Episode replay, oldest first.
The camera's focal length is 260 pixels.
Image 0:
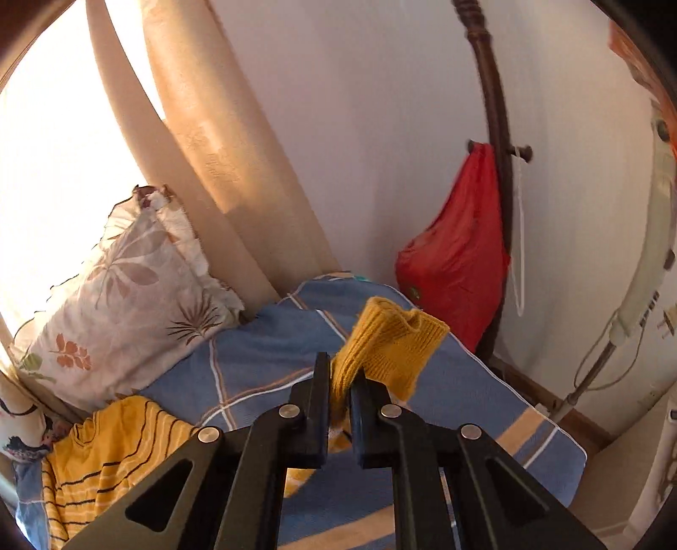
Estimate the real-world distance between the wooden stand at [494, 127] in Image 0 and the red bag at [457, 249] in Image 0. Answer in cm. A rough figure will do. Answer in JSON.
{"result_cm": 25}
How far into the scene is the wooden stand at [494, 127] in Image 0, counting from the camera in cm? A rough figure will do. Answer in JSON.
{"result_cm": 32}
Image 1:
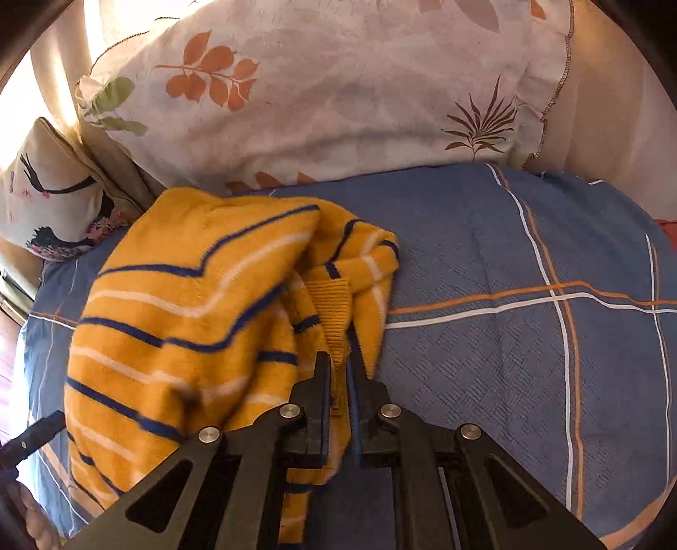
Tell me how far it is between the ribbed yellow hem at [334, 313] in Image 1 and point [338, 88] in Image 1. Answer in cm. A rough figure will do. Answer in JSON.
{"result_cm": 16}
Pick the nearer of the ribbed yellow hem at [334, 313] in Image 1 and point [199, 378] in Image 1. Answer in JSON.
{"result": "point [199, 378] in Image 1"}
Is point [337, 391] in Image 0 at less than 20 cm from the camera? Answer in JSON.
{"result": true}
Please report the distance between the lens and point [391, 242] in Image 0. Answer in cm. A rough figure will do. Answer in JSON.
{"result_cm": 65}
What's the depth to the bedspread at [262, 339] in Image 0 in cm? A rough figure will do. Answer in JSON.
{"result_cm": 36}
